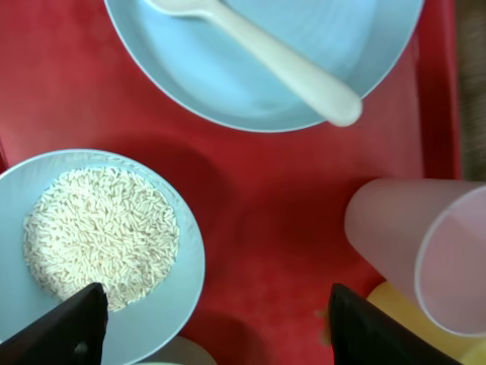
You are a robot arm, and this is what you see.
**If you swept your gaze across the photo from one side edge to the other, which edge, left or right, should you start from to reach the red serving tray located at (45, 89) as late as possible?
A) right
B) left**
A

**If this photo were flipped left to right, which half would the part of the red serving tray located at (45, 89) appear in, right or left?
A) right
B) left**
A

